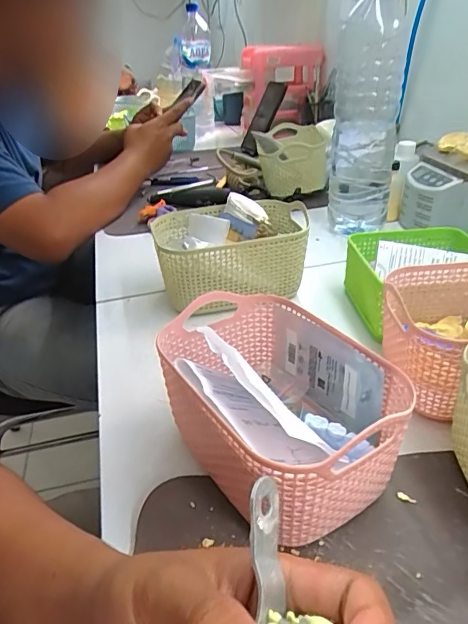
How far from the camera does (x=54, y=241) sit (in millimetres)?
686

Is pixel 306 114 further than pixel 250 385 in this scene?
Yes

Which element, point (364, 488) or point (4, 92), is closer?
point (364, 488)

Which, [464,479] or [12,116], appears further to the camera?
[12,116]

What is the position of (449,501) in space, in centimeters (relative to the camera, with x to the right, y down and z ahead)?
(14.0, 12.3, 30.6)

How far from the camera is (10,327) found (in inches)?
33.11

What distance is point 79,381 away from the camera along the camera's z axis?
29.56 inches

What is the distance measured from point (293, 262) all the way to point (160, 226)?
0.16 metres

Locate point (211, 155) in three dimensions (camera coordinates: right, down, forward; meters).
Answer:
(-0.052, -0.356, 1.074)

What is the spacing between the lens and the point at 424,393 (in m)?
0.35

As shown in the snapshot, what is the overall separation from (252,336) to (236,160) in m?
0.60

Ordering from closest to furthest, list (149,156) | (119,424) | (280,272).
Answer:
(119,424), (280,272), (149,156)

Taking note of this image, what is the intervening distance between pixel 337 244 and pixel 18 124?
87.8 cm

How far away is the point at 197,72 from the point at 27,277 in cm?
71.0

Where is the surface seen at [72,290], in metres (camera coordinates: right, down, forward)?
(-0.315, -0.042, 0.922)

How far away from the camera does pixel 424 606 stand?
0.830ft

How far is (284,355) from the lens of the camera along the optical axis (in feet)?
1.29

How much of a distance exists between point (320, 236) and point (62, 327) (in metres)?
0.44

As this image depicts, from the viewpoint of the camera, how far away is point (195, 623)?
0.490 ft

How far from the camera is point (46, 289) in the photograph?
36.85 inches

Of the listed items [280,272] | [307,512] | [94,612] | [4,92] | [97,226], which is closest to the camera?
[94,612]

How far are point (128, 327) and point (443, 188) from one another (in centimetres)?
44.6

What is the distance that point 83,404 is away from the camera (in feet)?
2.49
